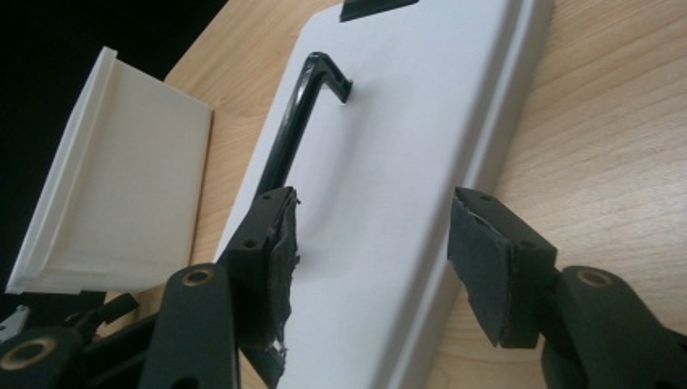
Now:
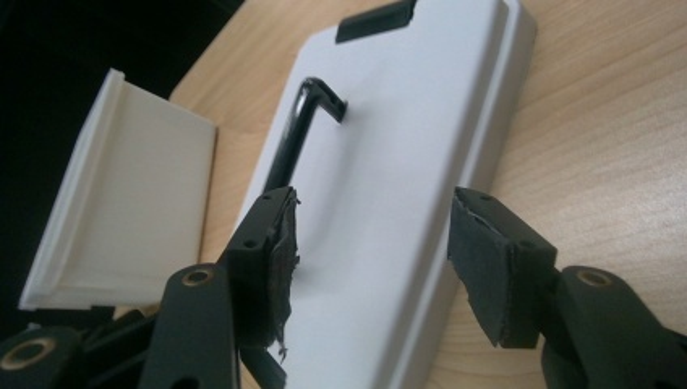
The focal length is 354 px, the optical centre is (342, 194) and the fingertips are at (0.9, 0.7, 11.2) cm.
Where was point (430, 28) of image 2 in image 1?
[440, 5]
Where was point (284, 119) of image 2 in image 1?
[284, 104]
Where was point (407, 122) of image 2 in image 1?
[416, 101]
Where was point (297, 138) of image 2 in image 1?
[297, 124]
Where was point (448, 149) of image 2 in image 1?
[459, 129]
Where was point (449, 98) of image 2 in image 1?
[462, 75]
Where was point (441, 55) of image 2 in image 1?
[453, 32]
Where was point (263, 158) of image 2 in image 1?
[261, 142]
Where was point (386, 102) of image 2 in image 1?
[394, 81]
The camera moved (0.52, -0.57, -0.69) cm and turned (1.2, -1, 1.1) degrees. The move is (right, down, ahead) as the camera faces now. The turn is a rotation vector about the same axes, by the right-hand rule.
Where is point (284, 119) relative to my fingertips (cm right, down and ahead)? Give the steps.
Same point in image 1: (284, 104)
Lens distortion: small
With the camera's turn undone = (284, 104) rotated by (-1.2, 1, -1.1) degrees = (289, 113)
Shift in y = 113 - 119 = -6 px, too small to triangulate
Estimated depth ≈ 26.9 cm
Right of the camera = (x - centre x) * depth / focal length = (284 - 342) * 26.9 / 354 = -4.4 cm
Down from the camera = (y - centre y) * depth / focal length = (119 - 194) * 26.9 / 354 = -5.7 cm
From the fingertips = (right, down, depth) - fingertips = (-4.4, -5.7, 26.9) - (0.9, 0.7, 11.2) = (-5.3, -6.4, 15.7) cm
Would the fingertips close on that exact spot? no
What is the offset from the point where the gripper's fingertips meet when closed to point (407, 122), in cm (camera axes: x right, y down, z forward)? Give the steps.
Same point in image 1: (416, 101)
Lens distortion: small
With the camera's turn undone = (416, 101) rotated by (-1.2, 1, -1.1) degrees = (420, 107)
Shift in y = 107 - 122 = -15 px
Pixels from centre = 107 - 194 = -87 px
Depth = (focal length * move down - pixels from centre * move ahead) / shift = (354 * (-0.57) - (-87) * (-0.69)) / (-15) = (-201.78 - 60.03) / (-15) = -261.81 / (-15) = 17.5 cm
Right of the camera = (x - centre x) * depth / focal length = (407 - 342) * 17.5 / 354 = 3.2 cm
Down from the camera = (y - centre y) * depth / focal length = (122 - 194) * 17.5 / 354 = -3.6 cm
From the fingertips = (right, down, depth) - fingertips = (3.2, -3.6, 17.5) - (0.9, 0.7, 11.2) = (2.3, -4.3, 6.3) cm
Would the fingertips close on that exact spot? no
